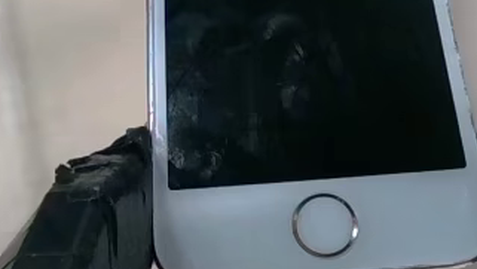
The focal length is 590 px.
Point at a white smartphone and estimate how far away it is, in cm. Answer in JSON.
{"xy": [317, 158], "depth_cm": 9.5}
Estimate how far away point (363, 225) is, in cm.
9.2
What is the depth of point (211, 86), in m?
0.10
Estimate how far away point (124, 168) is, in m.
0.09
